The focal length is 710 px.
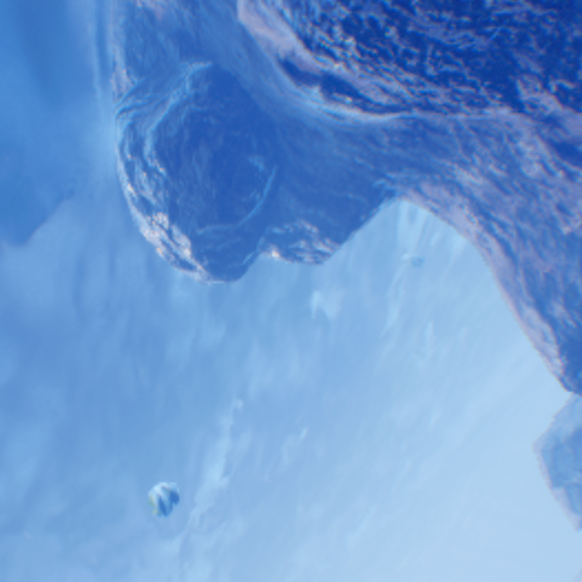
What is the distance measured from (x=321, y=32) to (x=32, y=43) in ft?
18.9

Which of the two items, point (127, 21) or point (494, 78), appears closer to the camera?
point (494, 78)

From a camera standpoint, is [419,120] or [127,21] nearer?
[419,120]

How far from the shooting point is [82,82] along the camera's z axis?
1146 cm

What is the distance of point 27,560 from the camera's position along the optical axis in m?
15.7

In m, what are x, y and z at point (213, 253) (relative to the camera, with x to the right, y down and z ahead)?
(-1.16, -0.50, 10.12)

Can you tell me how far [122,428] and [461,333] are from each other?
75.9 feet

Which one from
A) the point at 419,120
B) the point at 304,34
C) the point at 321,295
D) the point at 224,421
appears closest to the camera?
the point at 304,34

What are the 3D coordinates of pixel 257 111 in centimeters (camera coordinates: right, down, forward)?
(-52, -228, 952)

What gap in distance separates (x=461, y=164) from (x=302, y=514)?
23815 millimetres

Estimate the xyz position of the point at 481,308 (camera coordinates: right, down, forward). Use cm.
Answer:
(888, 109, 3702)

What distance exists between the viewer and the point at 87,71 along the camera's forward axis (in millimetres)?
11445

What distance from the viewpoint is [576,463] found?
14.2m

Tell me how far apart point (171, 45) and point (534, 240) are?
530 centimetres

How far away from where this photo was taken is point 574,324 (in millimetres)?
9881

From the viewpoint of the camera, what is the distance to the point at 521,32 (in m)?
6.51

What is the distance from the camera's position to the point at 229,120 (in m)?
9.31

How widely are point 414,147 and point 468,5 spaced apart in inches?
116

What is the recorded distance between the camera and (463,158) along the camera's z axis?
362 inches

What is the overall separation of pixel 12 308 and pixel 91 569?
967cm

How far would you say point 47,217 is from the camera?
12.0 m

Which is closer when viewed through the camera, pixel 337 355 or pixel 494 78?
pixel 494 78

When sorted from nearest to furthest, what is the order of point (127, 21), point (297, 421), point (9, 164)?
point (127, 21), point (9, 164), point (297, 421)
